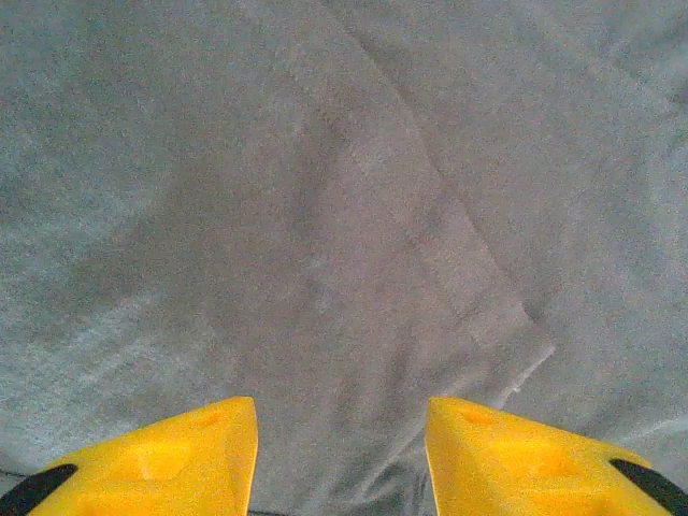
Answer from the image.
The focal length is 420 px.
Q: Pick the farther one: the point at (550, 210) or the point at (100, 132).
Options: the point at (550, 210) | the point at (100, 132)
A: the point at (550, 210)
Q: More than 7 cm between the camera and the point at (159, 402)?
Options: No | Yes
A: Yes
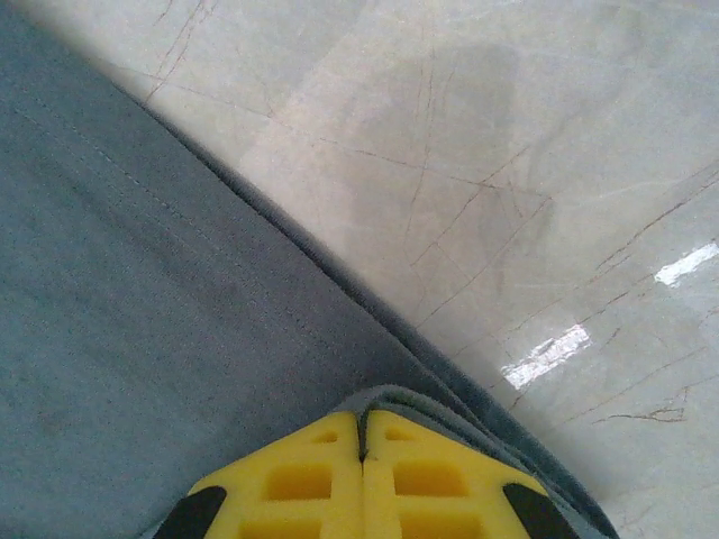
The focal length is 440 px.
Q: More than 20 cm between the camera and the point at (430, 164)?
Options: No | Yes
A: No
